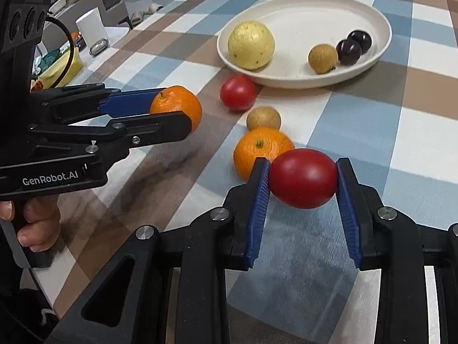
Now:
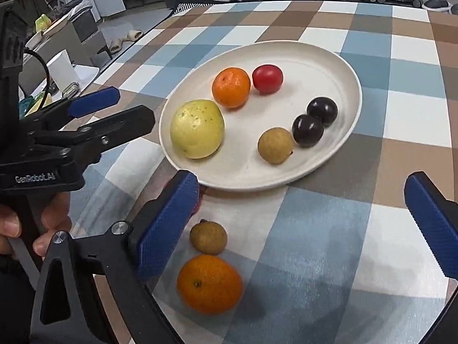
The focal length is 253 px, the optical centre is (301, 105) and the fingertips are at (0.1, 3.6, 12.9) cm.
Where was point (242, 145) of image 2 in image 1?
[291, 62]
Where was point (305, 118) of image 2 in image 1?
[346, 42]
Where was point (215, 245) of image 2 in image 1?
[272, 122]
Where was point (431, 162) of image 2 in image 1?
[447, 86]
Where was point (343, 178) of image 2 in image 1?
[377, 88]
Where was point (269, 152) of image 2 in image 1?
[318, 60]
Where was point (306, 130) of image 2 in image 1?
[347, 50]
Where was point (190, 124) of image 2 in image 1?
[249, 37]
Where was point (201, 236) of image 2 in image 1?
[261, 114]
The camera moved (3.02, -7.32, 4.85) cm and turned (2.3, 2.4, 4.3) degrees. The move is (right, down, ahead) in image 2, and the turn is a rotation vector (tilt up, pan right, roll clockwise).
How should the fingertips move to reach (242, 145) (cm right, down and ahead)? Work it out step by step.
In image 1: (291, 62)
Lens distortion: small
Corrected for the turn = (291, 62) rotated by (-2.3, -2.4, -4.3) degrees = (278, 74)
Shift in y = 74 - 145 = -71 px
Pixels from centre = 74 - 105 = -31 px
Depth = (focal length × move down - pixels from centre × move ahead) / shift = (253 × (-7.32) - (-31) × 4.85) / (-71) = (-1851.96 - (-150.35)) / (-71) = -1701.61 / (-71) = 24.0 cm
Right of the camera ≈ -5.8 cm
Down from the camera ≈ 3.9 cm
Offset = (right, down, depth) - fingertips = (-5.8, 3.9, 24.0) - (0.1, 3.6, 12.9) = (-5.9, 0.3, 11.1) cm
Between the fingers? no
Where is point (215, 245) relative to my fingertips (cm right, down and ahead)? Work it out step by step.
In image 1: (272, 122)
Lens distortion: too large to triangulate
Depth by eye ≈ 15.1 cm
Right of the camera ≈ -6.1 cm
Down from the camera ≈ 9.9 cm
Offset = (right, down, depth) - fingertips = (-6.1, 9.9, 15.1) - (0.1, 3.6, 12.9) = (-6.2, 6.3, 2.2) cm
Between the fingers? no
